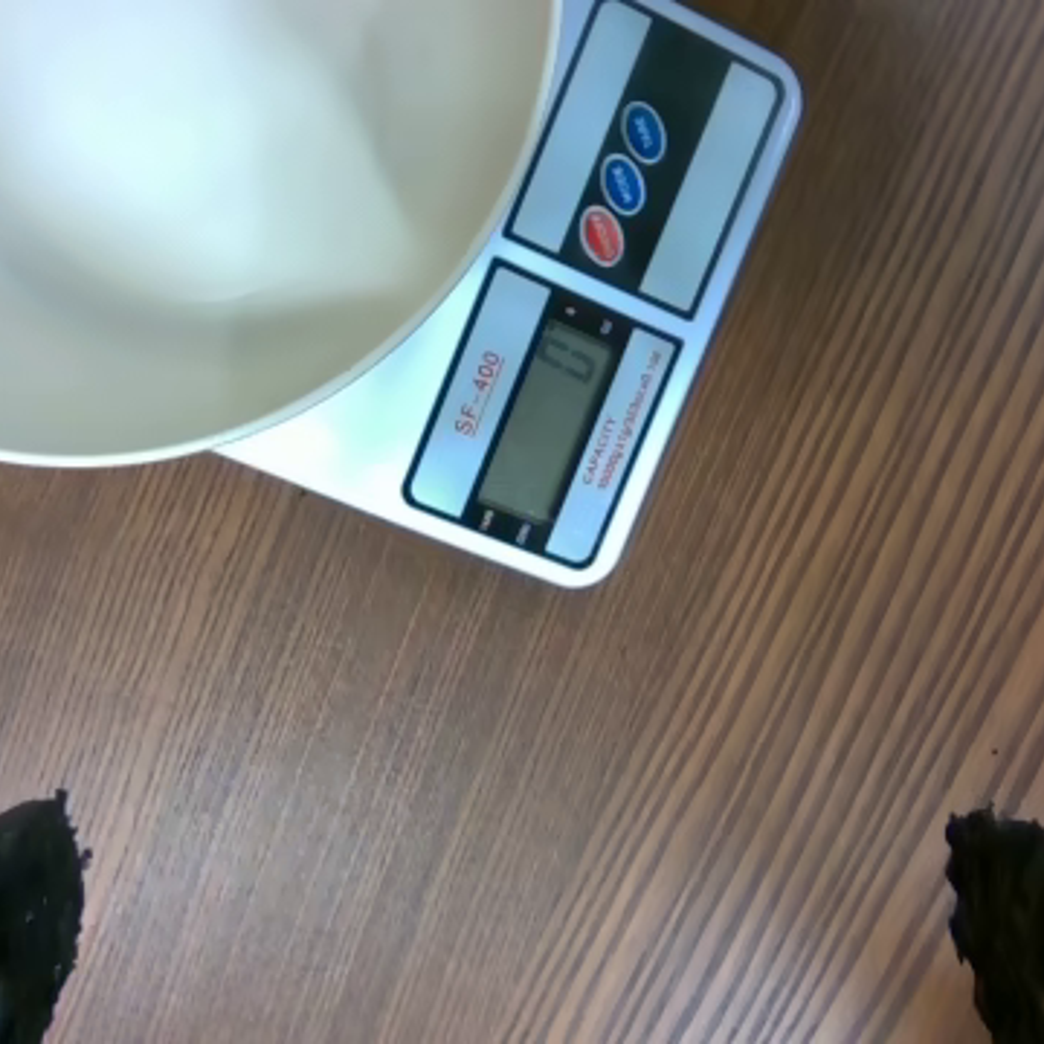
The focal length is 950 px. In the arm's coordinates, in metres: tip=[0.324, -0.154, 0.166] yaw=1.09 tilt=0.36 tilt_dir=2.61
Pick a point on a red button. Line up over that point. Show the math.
Red button: pixel (604, 242)
Spot straight below the gripper: (524, 584)
Offset right in the image ≈ 0.021 m
Offset up in the image ≈ 0.094 m
Image right, in the arm's axes = (cos(yaw), sin(yaw)) = (cos(1.09), sin(1.09)) = (0.462, 0.887)
Image up, in the arm's axes = (-sin(yaw), cos(yaw)) = (-0.887, 0.462)
Move = offset right × image right + offset up × image up = 0.021 × (0.462, 0.887) + 0.094 × (-0.887, 0.462) = (-0.074, 0.062) m
Goal = tip + move = (0.324, -0.154) + (-0.074, 0.062) = (0.250, -0.092) m
Distance to move = √((-0.074)² + 0.062²) = 0.097 m
Already lined up (within 0.02 m)? 0.097 ≥ 0.02, so no
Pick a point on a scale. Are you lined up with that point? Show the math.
Scale: pixel (494, 439)
Spot straight below the gripper: (524, 584)
Offset right in the image ≈ -0.008 m
Offset up in the image ≈ 0.042 m
Image right, in the arm's axes = (cos(yaw), sin(yaw)) = (cos(1.09), sin(1.09)) = (0.462, 0.887)
Image up, in the arm's axes = (-sin(yaw), cos(yaw)) = (-0.887, 0.462)
Move = offset right × image right + offset up × image up = -0.008 × (0.462, 0.887) + 0.042 × (-0.887, 0.462) = (-0.041, 0.012) m
Goal = tip + move = (0.324, -0.154) + (-0.041, 0.012) = (0.283, -0.142) m
Distance to move = √((-0.041)² + 0.012²) = 0.043 m
Lined up (within 0.02 m)? 0.043 ≥ 0.02, so no
